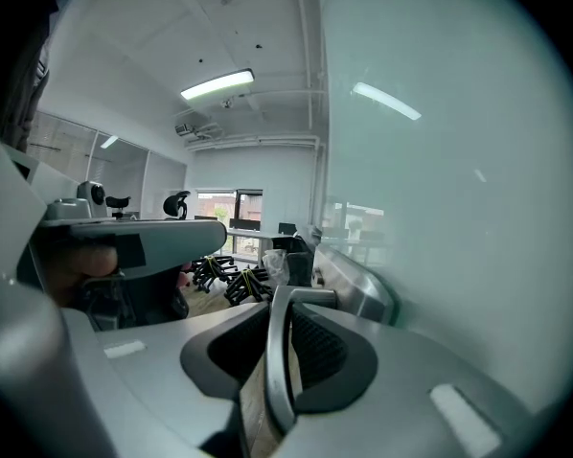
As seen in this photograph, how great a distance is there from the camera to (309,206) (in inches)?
129.95

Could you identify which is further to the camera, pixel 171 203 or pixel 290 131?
pixel 290 131

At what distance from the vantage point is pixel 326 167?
3.166 meters

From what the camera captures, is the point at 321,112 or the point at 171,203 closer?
the point at 171,203

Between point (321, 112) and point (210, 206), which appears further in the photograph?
point (210, 206)

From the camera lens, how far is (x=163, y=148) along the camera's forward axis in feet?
8.795

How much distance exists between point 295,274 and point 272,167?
282.5cm

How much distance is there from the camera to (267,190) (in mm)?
3498

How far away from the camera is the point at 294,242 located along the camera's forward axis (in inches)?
61.10

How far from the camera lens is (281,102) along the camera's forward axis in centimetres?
266.7

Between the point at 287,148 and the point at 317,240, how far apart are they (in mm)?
2900

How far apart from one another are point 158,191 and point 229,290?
10.419ft

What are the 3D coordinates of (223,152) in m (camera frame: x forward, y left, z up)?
(3.605, 1.741, 2.137)

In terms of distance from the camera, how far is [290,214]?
3.411 meters

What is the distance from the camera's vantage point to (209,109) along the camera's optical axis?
2.810 metres

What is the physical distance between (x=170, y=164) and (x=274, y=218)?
10.381 ft

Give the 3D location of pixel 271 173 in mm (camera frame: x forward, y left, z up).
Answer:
(3451, 365, 1365)

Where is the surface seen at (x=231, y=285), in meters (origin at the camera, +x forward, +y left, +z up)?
(1.826, 0.753, -0.764)

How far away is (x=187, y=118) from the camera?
9.553 ft

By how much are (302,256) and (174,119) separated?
4.541 metres

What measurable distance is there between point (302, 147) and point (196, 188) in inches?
125.18
